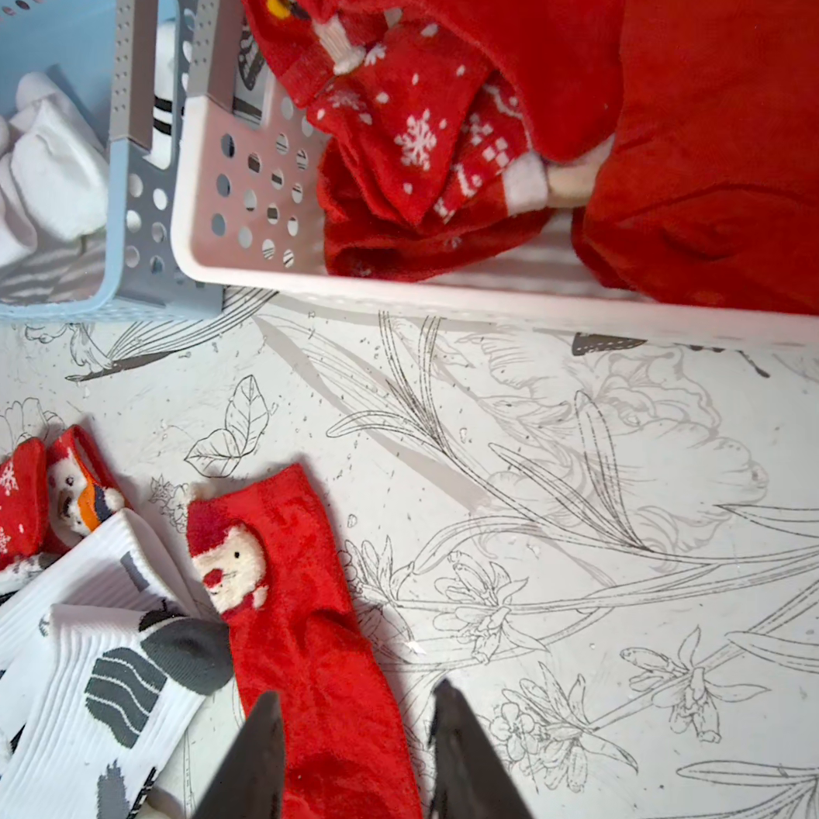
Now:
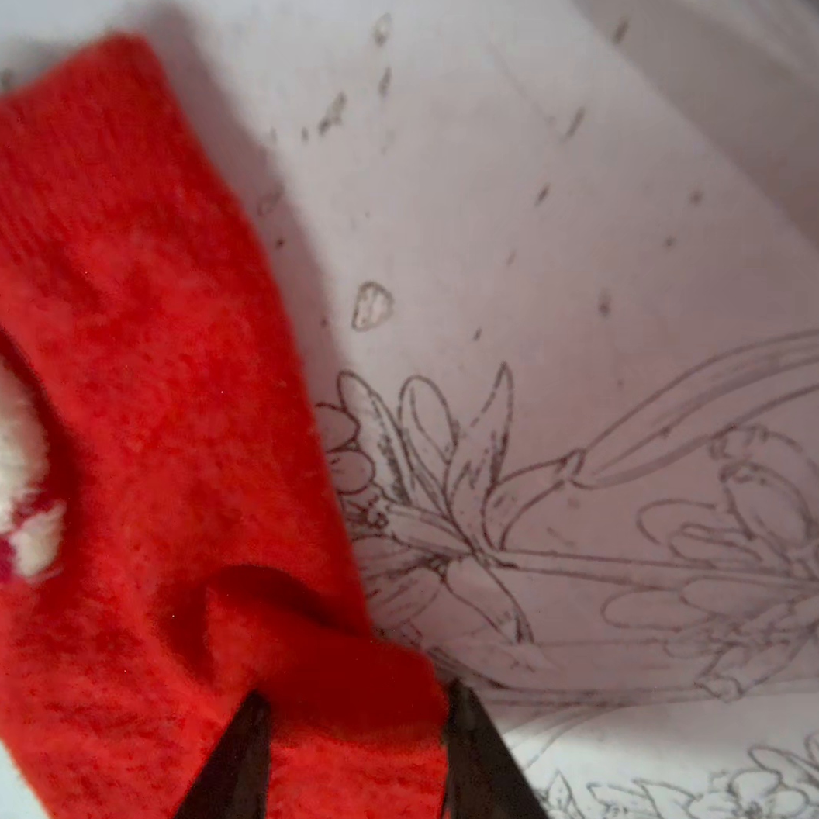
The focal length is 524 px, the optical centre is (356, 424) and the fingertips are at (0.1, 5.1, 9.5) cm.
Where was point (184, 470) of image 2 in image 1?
[302, 571]
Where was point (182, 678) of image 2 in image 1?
[297, 654]
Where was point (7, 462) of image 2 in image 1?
[255, 569]
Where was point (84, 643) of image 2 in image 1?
[268, 638]
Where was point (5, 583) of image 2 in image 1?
[249, 610]
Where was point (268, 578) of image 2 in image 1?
[325, 610]
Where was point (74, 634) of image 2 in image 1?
[265, 637]
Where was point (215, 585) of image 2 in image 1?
[311, 615]
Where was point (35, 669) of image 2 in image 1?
[252, 646]
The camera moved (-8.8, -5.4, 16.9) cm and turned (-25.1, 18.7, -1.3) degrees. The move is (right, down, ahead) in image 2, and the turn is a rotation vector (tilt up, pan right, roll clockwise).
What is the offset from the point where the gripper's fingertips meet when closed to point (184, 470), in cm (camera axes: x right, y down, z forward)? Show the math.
Match in image 1: (302, 571)
Lens distortion: small, but non-square pixels can throw off triangulation
Depth by eye ~ 7.6 cm
Right of the camera = (x - centre x) * depth / focal length = (184 - 356) * 7.6 / 524 = -2.5 cm
Down from the camera = (y - centre y) * depth / focal length = (470 - 424) * 7.6 / 524 = 0.7 cm
Offset = (right, down, depth) - fingertips = (-2.5, 0.7, 7.6) - (0.1, 5.1, 9.5) = (-2.6, -4.4, -1.9) cm
Between the fingers? no
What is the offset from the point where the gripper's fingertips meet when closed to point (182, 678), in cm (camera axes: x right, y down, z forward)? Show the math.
Match in image 1: (297, 654)
Lens distortion: small, but non-square pixels can throw off triangulation
Depth by eye ~ 8.9 cm
Right of the camera ~ -2.9 cm
Down from the camera ~ 4.0 cm
Offset = (right, down, depth) - fingertips = (-2.9, 4.0, 8.9) - (0.1, 5.1, 9.5) = (-3.0, -1.1, -0.6) cm
Between the fingers? maybe
